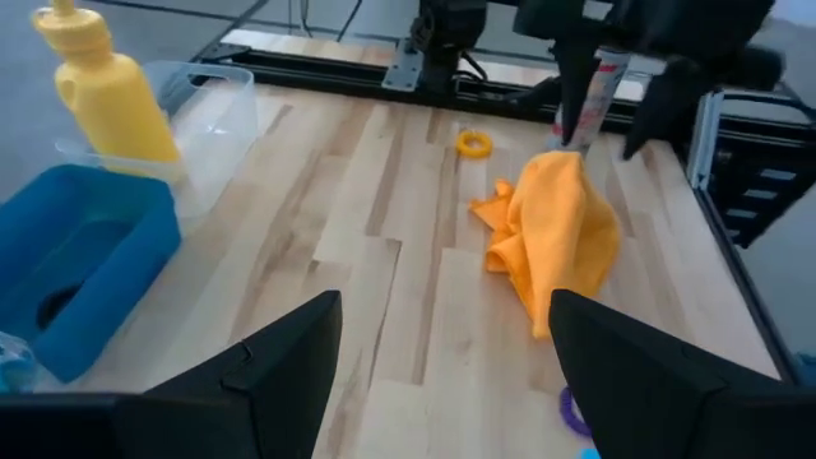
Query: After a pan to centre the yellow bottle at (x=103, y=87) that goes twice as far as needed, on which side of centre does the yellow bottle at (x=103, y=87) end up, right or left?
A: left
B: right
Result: B
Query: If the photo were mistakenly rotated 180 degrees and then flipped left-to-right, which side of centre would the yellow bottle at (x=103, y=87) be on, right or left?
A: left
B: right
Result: A
